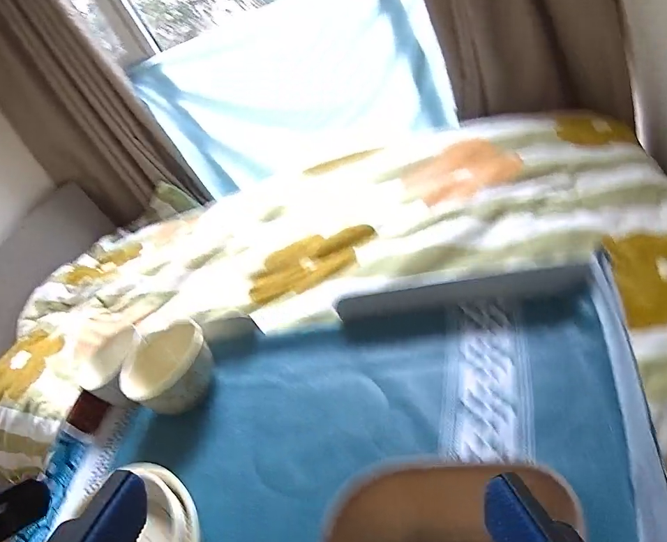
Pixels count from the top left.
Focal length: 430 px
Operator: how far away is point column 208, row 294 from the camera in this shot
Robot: 95.6 centimeters
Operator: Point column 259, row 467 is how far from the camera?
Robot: 32.3 centimeters
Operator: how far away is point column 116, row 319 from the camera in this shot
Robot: 106.5 centimeters
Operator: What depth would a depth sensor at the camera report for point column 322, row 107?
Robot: 143.5 centimeters
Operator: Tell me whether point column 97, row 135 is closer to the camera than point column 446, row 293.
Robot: no
